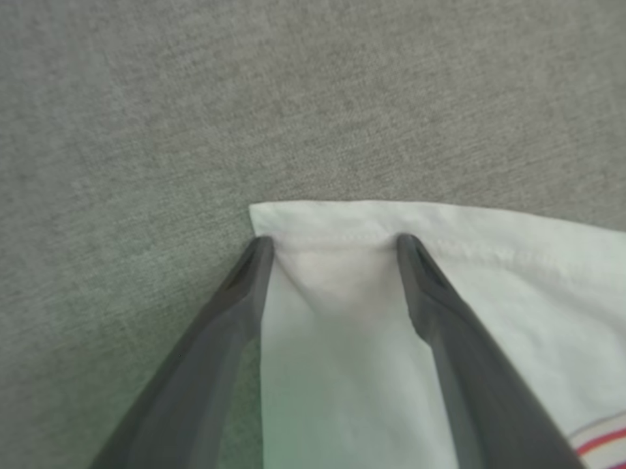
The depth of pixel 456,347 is 2.6 in.
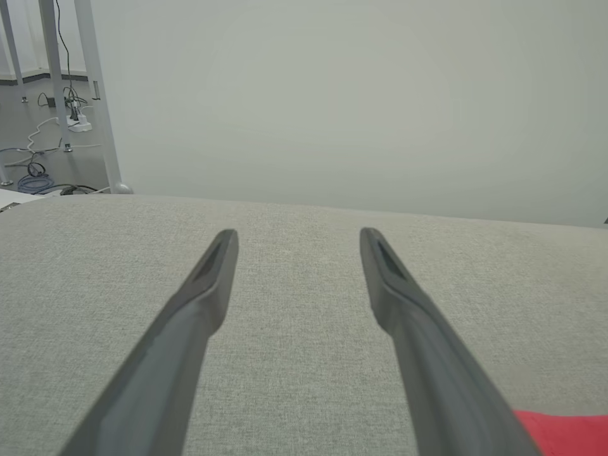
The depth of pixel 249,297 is 10.7 in.
